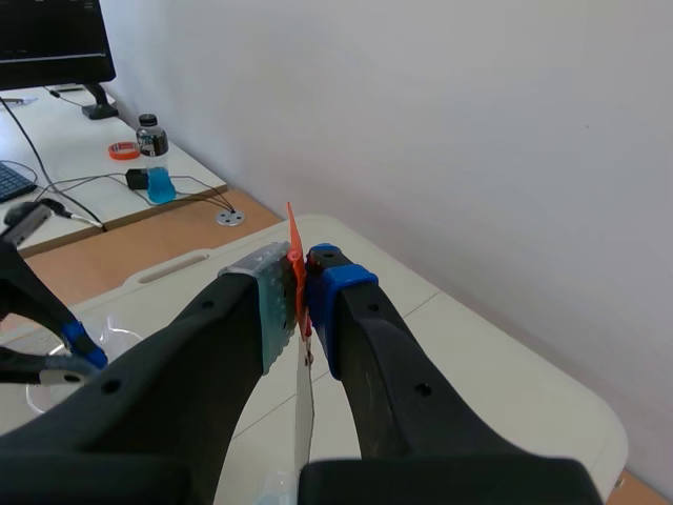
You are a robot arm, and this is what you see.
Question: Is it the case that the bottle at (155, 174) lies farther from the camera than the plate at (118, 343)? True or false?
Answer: True

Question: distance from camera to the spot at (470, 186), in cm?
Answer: Roughly 65.4 cm

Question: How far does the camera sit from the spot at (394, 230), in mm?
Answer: Roughly 812 mm

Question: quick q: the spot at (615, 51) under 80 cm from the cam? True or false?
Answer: True

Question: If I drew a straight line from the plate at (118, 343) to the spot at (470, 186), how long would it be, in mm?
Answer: Roughly 530 mm

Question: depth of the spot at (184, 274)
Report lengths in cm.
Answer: Roughly 57.1 cm

